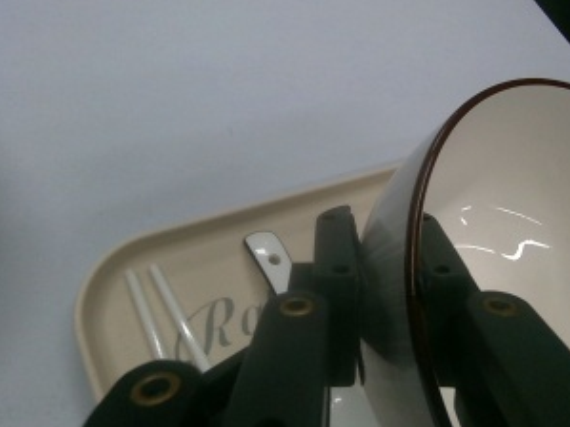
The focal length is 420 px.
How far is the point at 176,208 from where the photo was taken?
20.8cm

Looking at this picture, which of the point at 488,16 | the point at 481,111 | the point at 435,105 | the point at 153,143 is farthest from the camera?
the point at 488,16

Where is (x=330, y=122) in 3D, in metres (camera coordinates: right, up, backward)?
(0.031, 0.059, -0.271)

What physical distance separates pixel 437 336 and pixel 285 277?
132 mm

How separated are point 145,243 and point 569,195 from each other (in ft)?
0.588

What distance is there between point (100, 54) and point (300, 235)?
148 mm

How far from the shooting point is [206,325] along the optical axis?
18.4 cm

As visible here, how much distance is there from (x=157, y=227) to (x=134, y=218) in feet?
0.061

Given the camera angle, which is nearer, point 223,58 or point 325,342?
point 325,342

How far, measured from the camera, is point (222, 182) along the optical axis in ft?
0.735

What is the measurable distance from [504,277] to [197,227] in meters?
0.138

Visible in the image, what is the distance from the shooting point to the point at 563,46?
466mm

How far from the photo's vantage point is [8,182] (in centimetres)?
19.0

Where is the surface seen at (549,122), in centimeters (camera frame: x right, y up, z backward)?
(9.7, 3.3, -14.1)

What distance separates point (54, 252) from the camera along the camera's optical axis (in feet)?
0.597

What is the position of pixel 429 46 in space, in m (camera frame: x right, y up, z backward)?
(0.130, 0.150, -0.358)

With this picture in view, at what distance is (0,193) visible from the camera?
187 mm

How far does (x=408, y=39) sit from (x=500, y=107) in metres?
0.257

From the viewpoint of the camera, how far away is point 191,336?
0.178 meters

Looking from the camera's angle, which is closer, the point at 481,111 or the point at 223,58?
the point at 481,111

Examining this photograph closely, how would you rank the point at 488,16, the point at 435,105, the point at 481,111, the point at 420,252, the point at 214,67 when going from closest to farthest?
the point at 420,252 < the point at 481,111 < the point at 214,67 < the point at 435,105 < the point at 488,16

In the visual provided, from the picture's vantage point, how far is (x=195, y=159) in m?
0.225

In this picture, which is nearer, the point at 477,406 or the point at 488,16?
the point at 477,406
